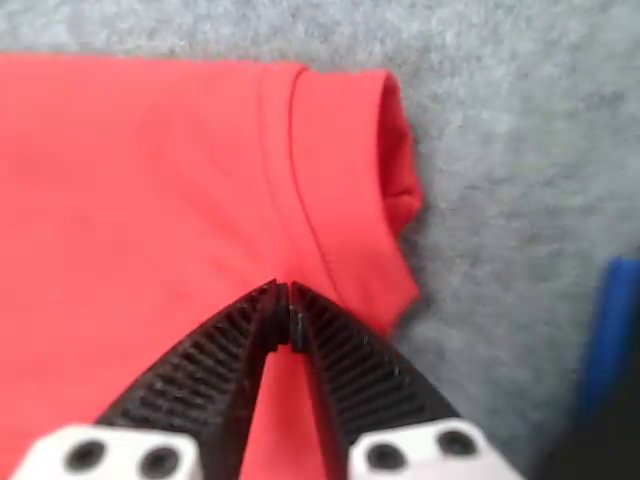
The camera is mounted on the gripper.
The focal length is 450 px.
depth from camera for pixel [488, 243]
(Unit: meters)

The camera is 0.133 m from pixel [488, 243].

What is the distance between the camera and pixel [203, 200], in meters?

The camera is 0.134 m from pixel [203, 200].

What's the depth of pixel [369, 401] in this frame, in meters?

0.086 m or so.

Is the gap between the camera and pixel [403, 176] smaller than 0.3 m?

yes

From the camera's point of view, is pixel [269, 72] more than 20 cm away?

no

